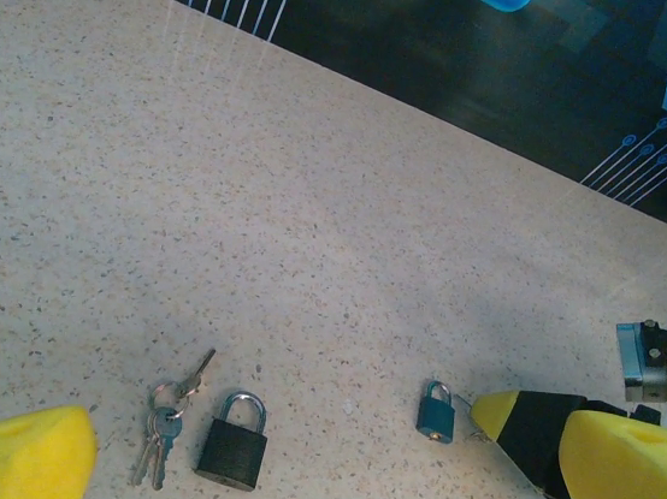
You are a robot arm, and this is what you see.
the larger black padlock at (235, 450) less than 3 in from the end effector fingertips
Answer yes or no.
No.
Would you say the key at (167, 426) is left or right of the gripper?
Hmm, left.
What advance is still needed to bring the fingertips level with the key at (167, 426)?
Around 4.3 in to go.
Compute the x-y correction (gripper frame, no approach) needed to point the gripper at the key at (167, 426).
Move the gripper 3.2 in left and 4.5 in down.
